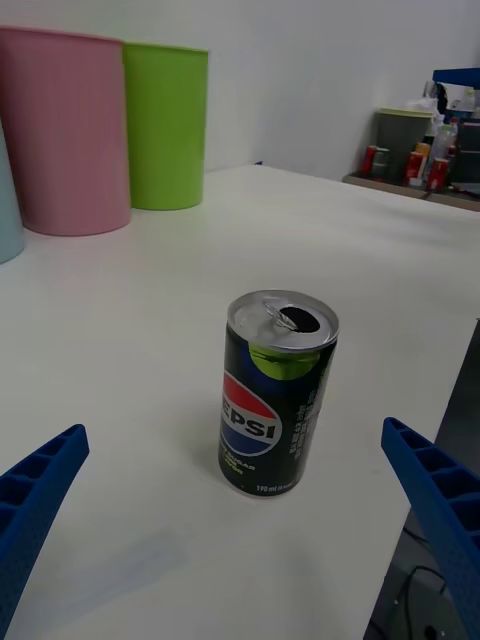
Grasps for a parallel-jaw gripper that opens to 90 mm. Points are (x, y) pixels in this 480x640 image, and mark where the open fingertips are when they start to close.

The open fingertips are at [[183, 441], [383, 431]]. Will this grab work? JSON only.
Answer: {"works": false, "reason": "misses"}

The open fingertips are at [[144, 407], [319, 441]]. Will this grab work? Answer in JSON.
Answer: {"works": false, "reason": "misses"}

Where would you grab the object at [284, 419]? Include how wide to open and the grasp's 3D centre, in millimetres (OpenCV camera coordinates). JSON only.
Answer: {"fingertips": [[204, 353], [350, 378]], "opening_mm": 76, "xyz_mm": [19, 22, 201]}

